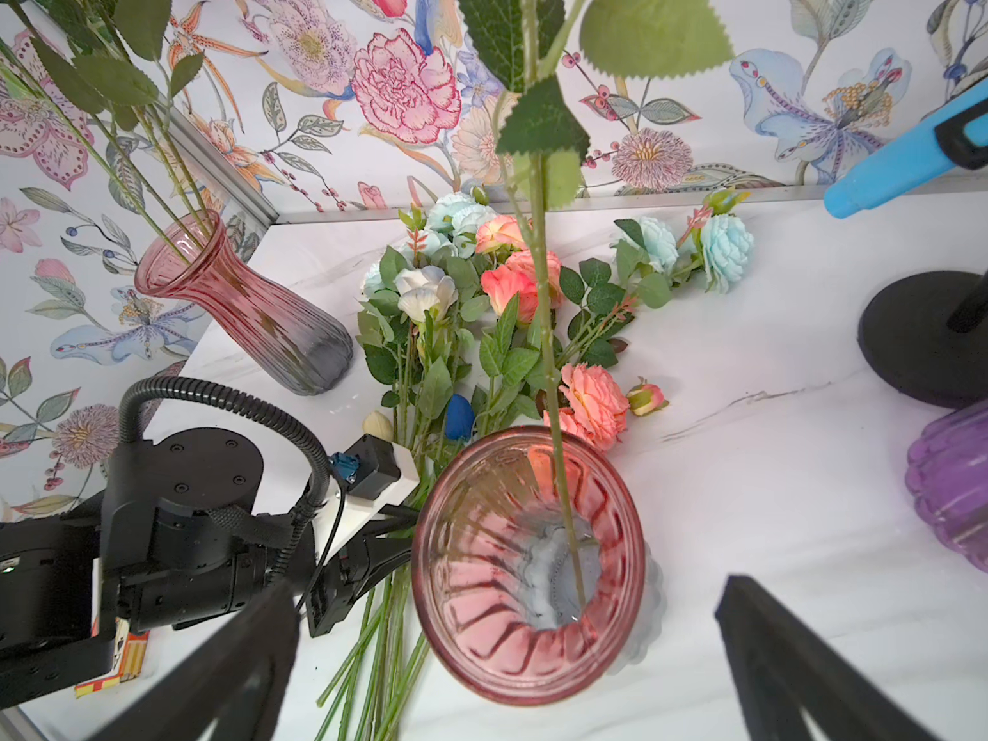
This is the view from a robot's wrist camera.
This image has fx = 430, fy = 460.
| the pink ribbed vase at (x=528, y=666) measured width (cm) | 9.7 |
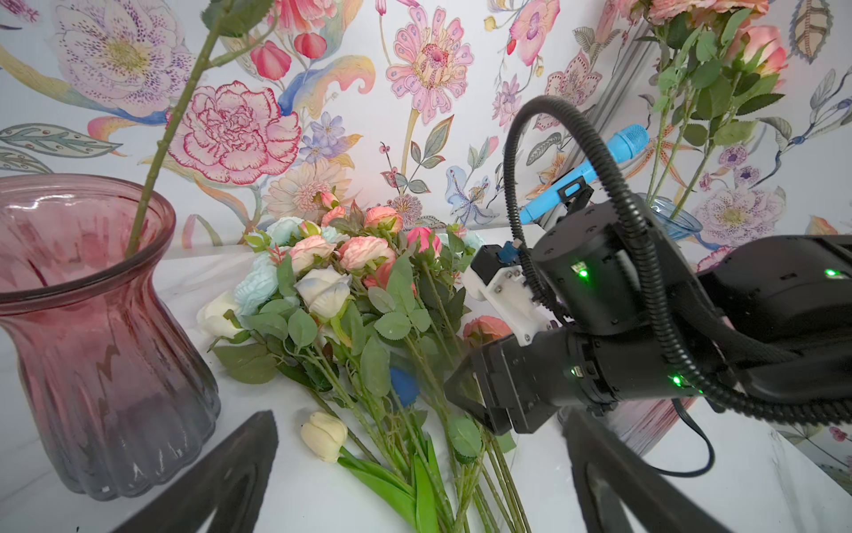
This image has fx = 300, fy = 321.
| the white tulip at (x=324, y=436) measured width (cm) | 4.3 |
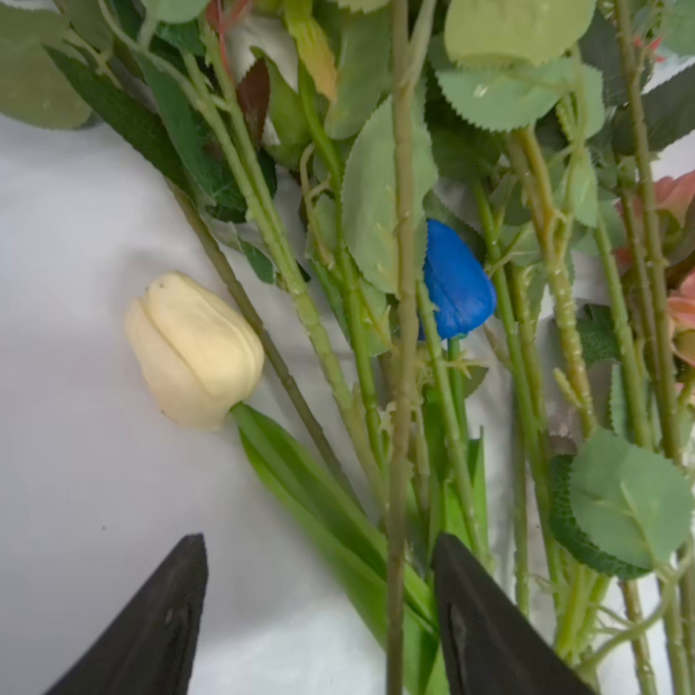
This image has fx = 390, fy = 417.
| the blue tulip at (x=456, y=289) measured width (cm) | 2.0 |
